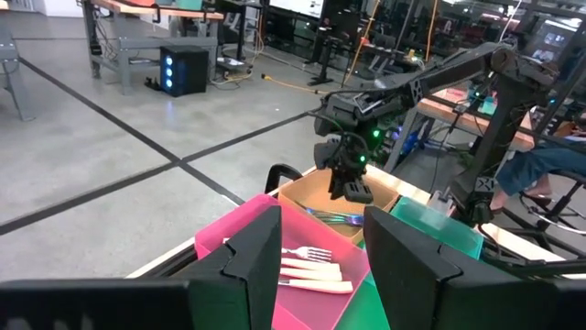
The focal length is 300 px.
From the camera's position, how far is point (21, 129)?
2.209 metres

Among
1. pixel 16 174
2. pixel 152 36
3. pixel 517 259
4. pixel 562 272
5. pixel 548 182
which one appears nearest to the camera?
pixel 562 272

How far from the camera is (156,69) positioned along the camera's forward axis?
351.7 cm

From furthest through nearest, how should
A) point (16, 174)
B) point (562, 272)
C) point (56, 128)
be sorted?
point (56, 128)
point (16, 174)
point (562, 272)

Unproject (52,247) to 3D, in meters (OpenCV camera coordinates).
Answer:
(-1.191, 0.392, 1.435)

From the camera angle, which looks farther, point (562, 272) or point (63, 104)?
point (63, 104)

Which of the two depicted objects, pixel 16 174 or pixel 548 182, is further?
pixel 548 182

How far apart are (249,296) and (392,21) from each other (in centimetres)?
492.6

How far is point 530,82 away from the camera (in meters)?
0.513

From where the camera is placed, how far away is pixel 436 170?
2.541 m

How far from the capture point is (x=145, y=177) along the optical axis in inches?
79.65

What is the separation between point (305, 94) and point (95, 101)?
8.268ft

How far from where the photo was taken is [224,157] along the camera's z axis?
2429 mm

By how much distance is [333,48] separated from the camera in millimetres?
5069

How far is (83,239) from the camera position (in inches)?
59.39

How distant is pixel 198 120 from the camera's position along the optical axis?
2.891 metres

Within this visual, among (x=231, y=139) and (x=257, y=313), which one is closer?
(x=257, y=313)

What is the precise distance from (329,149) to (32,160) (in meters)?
2.266

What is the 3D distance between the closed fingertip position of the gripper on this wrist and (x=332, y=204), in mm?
629

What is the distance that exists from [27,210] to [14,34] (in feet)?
12.784

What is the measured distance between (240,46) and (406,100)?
451.2 cm

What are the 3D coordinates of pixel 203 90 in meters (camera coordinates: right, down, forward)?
(-1.098, -0.921, 3.517)

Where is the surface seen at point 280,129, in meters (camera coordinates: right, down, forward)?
(-0.160, -0.396, 3.088)

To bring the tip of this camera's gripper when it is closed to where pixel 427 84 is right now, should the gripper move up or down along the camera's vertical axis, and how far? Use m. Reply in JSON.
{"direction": "up", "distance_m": 0.163}

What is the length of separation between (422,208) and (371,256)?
68.2 centimetres

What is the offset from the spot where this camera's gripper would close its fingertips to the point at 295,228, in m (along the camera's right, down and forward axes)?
(-0.012, 0.103, 0.486)

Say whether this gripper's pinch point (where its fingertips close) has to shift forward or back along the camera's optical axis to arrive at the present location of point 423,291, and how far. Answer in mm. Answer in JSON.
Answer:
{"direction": "back", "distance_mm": 44}
